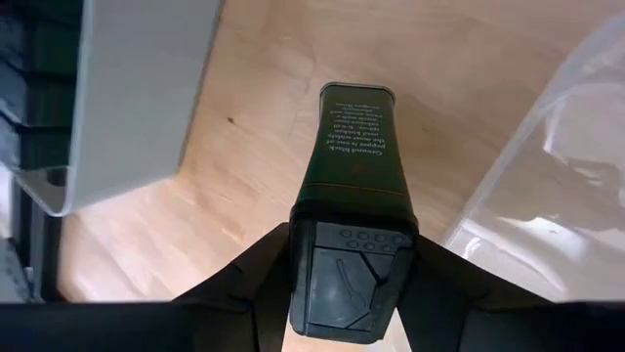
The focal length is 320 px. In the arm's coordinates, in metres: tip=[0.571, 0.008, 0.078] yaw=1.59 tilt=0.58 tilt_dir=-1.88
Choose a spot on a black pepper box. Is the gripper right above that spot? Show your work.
Black pepper box: pixel (356, 147)
Where the gripper would land: (404, 195)
Error right in the picture ≈ 0.010 m, after correcting for the viewing angle (in raw pixels, the point is left of the landing spot)
Error up in the picture ≈ 0.031 m
Picture right, in the arm's axes = (cos(yaw), sin(yaw)) = (cos(1.59), sin(1.59)) = (-0.019, 1.000)
Picture up, in the arm's axes = (-sin(yaw), cos(yaw)) = (-1.000, -0.019)
Move = error right × picture right + error up × picture up = 0.010 × (-0.019, 1.000) + 0.031 × (-1.000, -0.019) = (-0.031, 0.009) m
Target = tip + move = (0.571, 0.008) + (-0.031, 0.009) = (0.540, 0.017) m
Distance to move = √((-0.031)² + 0.009²) = 0.032 m
Lined up (within 0.02 m)? 0.032 ≥ 0.02, so no
